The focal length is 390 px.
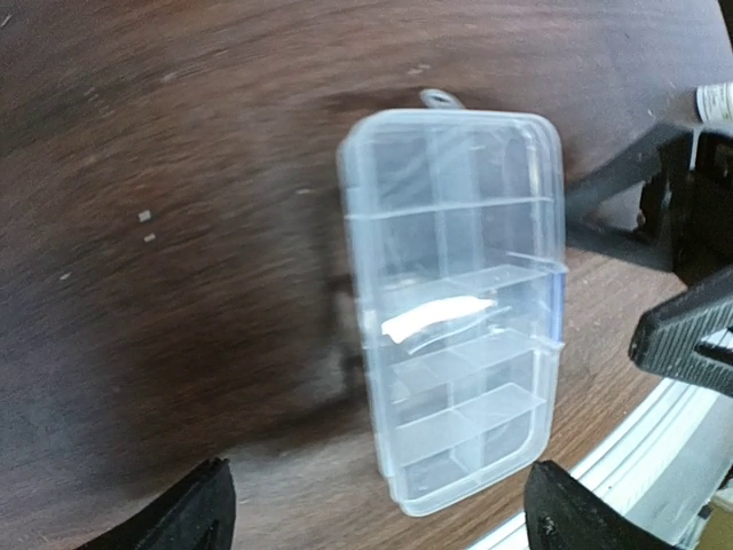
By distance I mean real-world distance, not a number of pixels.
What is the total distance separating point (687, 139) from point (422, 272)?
124 millimetres

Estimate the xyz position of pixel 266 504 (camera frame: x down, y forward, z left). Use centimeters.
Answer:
(7.6, 11.6, 3.8)

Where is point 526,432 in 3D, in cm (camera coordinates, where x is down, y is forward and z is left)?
(6.0, 14.2, -6.1)

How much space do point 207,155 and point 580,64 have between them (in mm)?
160

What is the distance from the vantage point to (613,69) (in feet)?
0.491

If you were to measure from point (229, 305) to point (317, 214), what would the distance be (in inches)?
1.39

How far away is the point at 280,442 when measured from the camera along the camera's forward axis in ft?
0.375

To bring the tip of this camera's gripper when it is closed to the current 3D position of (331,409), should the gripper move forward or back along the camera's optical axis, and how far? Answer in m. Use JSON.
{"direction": "forward", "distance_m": 0.026}

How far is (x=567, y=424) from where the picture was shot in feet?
0.579

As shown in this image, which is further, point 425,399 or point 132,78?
point 425,399

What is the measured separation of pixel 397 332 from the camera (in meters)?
0.119

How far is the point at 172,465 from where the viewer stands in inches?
3.96

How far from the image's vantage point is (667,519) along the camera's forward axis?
34.5 centimetres

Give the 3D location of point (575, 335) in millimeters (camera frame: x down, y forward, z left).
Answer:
(23, 164, -93)

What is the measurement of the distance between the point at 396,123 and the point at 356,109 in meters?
0.015

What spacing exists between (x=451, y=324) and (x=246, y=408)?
7.1 cm

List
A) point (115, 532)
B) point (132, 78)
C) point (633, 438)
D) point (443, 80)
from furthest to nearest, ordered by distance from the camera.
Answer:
1. point (633, 438)
2. point (443, 80)
3. point (132, 78)
4. point (115, 532)

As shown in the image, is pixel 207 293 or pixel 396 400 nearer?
pixel 207 293

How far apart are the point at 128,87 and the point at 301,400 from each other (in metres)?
0.104

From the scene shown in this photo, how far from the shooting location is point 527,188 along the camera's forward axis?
0.395 ft

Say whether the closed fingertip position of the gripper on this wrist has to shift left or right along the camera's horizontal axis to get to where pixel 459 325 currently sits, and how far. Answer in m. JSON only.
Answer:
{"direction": "right", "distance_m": 0.027}

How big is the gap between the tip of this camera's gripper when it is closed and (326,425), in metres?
0.033

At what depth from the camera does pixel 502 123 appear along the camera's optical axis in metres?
0.110

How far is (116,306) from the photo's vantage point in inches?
3.46

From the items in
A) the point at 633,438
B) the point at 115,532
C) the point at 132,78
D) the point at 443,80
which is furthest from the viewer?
the point at 633,438

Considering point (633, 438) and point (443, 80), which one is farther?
point (633, 438)

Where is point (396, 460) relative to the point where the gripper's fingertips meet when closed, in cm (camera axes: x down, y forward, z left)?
(0.6, 2.9, -0.6)
